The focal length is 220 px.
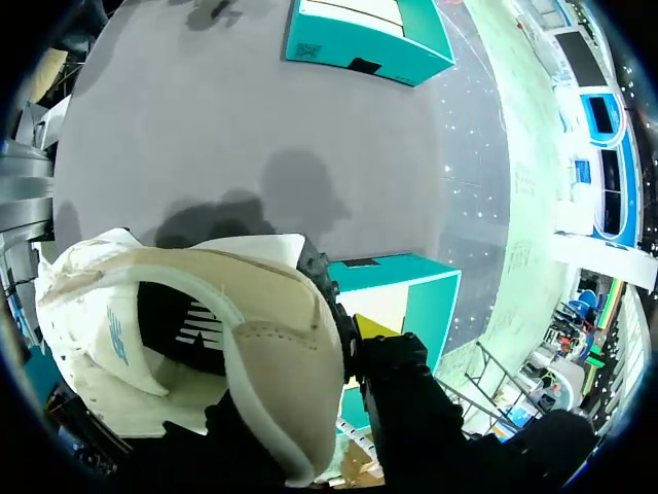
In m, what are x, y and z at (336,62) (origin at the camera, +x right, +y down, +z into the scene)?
(0.006, -0.339, 0.325)

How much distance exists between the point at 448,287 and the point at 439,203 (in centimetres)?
21.3

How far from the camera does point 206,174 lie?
1.028 feet

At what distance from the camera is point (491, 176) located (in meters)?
0.531

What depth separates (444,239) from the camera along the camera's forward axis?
0.495 m

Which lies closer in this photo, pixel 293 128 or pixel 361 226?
pixel 293 128

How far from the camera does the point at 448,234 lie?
1.634ft

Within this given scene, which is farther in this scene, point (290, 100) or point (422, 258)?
point (422, 258)

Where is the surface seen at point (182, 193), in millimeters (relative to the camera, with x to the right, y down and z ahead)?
(-259, -73, 304)

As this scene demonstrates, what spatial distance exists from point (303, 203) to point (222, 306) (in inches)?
12.72

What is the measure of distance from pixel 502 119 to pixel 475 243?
0.485 m

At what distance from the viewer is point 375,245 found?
0.432 meters

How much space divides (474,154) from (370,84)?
353mm

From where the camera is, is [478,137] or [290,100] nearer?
[290,100]

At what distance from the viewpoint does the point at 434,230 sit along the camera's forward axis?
477 millimetres

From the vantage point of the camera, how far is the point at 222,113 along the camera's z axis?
30.1 cm

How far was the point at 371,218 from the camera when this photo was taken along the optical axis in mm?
421

